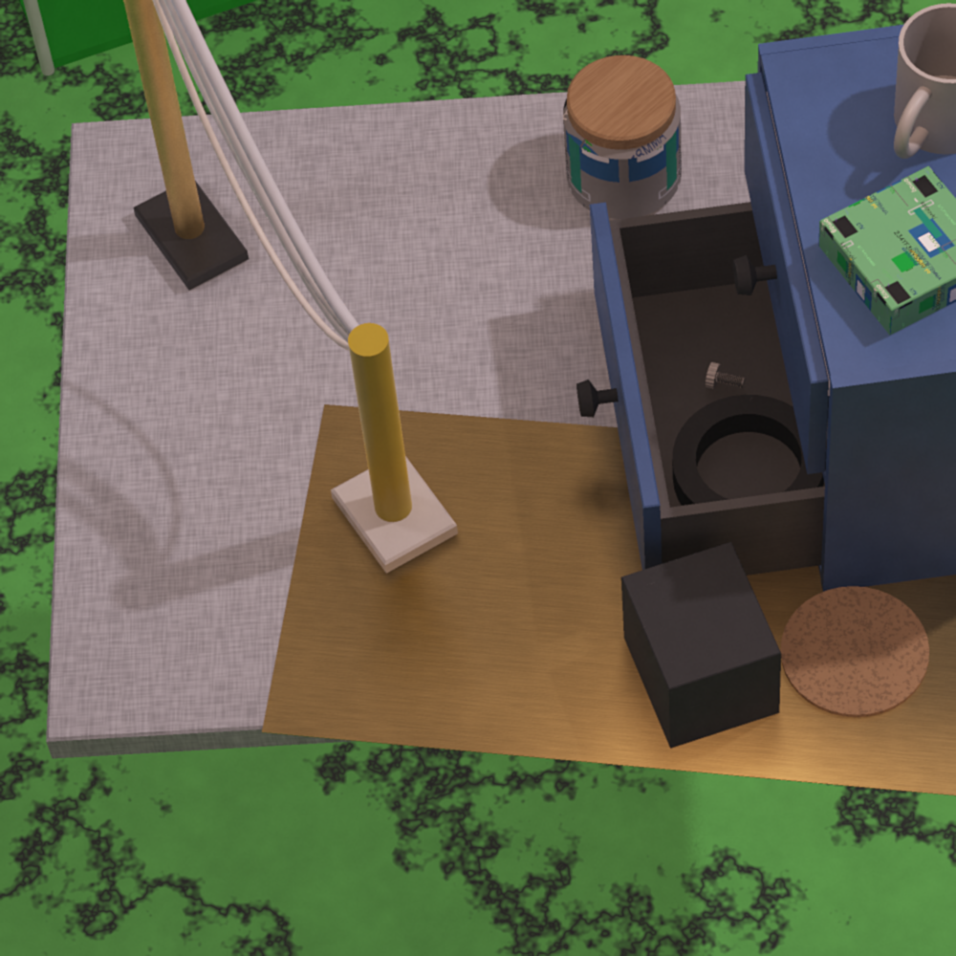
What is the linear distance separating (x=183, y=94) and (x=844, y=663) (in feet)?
5.26

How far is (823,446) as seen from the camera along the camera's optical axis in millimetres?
2308

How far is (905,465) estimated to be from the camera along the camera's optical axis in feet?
7.58

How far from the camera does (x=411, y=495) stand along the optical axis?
248.7 cm

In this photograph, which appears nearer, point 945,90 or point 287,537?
point 945,90

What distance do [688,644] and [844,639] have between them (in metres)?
0.14

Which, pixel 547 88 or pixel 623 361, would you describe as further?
pixel 547 88

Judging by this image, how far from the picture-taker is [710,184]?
2.64 m

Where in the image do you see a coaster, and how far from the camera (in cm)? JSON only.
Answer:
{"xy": [855, 651], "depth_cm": 240.8}

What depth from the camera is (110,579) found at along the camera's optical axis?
2.48 metres

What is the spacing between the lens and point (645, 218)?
2503 millimetres

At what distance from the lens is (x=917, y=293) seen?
7.298 feet

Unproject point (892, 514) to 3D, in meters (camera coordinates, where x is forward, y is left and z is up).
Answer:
(2.363, -0.286, -0.025)

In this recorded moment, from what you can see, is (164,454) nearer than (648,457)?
No

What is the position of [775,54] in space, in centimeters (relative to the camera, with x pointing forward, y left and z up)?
(237.8, -20.7, 29.4)

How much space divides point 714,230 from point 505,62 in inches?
51.53

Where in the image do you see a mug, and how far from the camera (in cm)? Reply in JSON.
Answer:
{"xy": [926, 83], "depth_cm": 226.6}

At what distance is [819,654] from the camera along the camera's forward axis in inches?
94.82

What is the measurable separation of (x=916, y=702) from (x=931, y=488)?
15.7 cm
